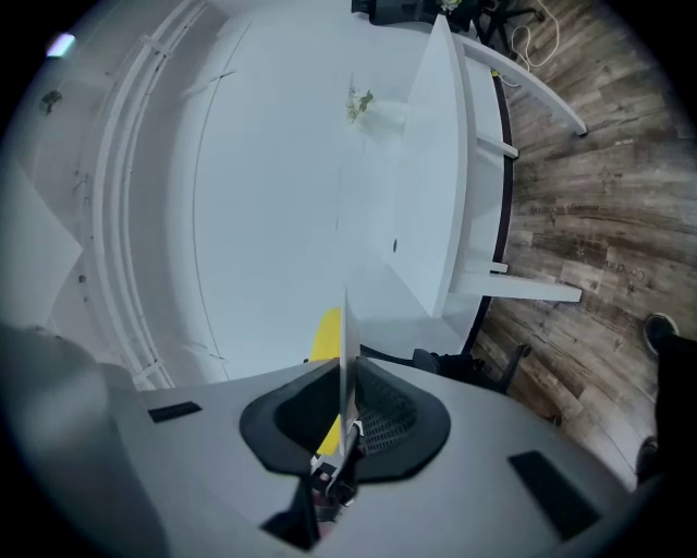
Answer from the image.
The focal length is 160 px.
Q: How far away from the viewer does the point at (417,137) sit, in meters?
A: 0.493
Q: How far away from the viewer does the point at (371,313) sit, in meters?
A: 1.067
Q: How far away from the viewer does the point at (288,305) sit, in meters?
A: 1.098
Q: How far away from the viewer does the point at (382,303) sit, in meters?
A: 1.041
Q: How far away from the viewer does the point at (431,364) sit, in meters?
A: 0.498
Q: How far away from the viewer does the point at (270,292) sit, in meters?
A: 1.081
